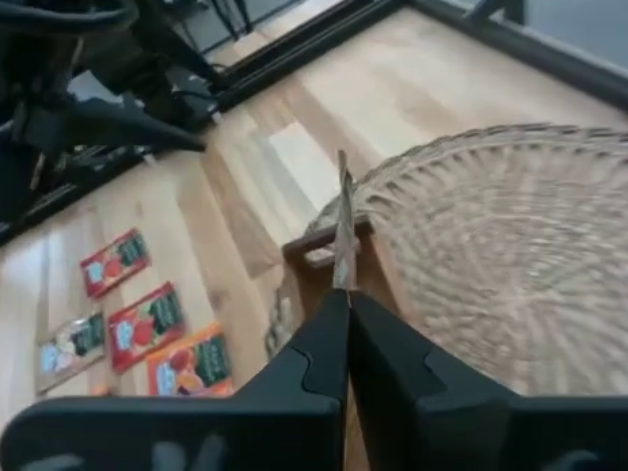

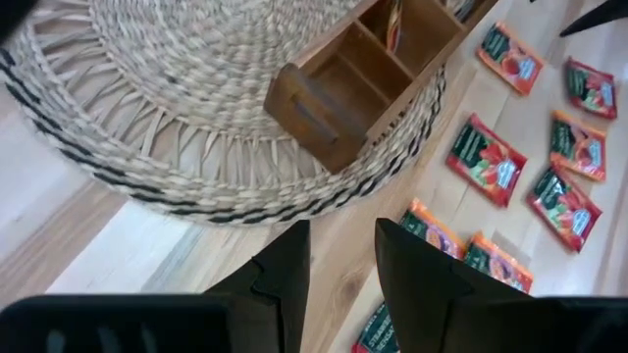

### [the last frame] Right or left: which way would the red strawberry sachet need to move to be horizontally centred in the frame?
Left

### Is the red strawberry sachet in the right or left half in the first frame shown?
Left

